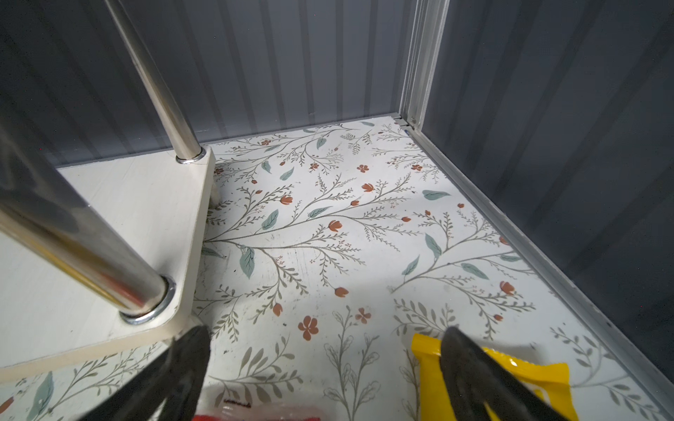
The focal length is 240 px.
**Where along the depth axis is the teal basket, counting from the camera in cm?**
Teal basket not found

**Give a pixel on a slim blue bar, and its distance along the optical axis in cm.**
Can't see any slim blue bar

**Relative to the camera, is the outermost yellow bag farther off than pixel (x=264, y=114)?**
No

